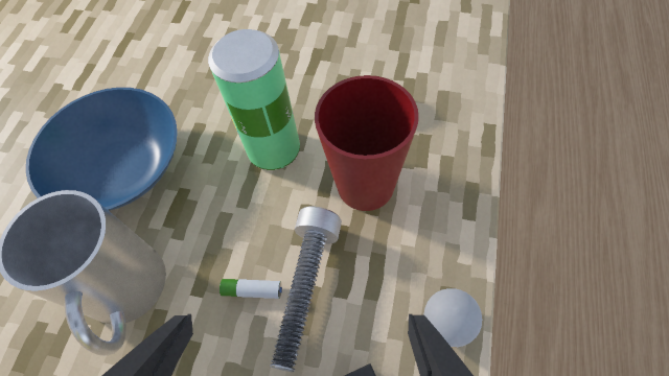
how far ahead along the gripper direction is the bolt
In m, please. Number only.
0.231
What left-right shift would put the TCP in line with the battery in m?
left 0.058
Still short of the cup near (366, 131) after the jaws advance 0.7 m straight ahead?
no
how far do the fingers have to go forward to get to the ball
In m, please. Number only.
0.168
